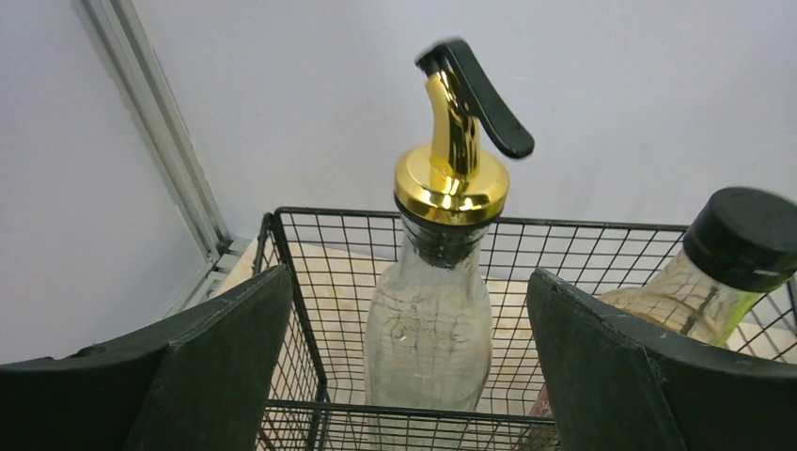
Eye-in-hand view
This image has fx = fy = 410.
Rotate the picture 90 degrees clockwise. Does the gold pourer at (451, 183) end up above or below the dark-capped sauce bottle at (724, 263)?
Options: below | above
above
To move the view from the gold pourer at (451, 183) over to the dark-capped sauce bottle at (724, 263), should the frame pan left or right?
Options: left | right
right
